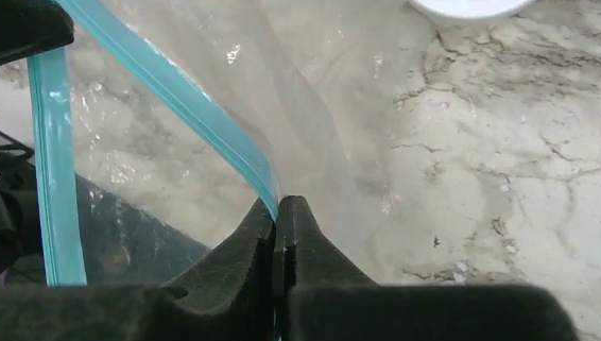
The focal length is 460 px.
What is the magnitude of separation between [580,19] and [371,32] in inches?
6.05

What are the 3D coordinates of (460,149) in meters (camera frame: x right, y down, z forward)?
(0.123, -0.017, 0.354)

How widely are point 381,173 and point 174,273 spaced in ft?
0.69

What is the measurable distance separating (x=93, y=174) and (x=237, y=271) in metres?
0.42

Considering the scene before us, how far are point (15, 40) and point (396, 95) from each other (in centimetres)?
27.7

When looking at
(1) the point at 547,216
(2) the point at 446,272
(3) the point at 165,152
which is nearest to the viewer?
(1) the point at 547,216

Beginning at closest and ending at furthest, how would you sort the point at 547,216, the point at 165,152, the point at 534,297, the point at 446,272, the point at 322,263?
the point at 534,297, the point at 322,263, the point at 547,216, the point at 446,272, the point at 165,152

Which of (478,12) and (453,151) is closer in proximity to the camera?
(478,12)

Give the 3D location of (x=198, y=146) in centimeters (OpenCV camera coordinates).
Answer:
(-9.4, -2.3, 42.2)

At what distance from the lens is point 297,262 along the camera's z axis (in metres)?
0.09

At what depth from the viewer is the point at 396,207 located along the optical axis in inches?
14.51

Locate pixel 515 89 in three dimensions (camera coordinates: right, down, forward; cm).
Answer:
(16.2, -6.1, 34.1)

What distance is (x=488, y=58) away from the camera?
0.35 metres

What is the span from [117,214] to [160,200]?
51 mm

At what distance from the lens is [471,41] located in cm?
35.0

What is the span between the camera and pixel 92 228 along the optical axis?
1.498ft

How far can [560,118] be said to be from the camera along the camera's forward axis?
0.33 meters

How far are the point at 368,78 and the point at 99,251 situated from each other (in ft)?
1.01

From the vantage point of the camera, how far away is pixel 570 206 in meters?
0.33

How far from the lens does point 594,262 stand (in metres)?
0.33

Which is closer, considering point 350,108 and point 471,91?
point 471,91

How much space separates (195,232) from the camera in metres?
0.42

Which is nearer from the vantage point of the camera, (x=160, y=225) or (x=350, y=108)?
(x=350, y=108)
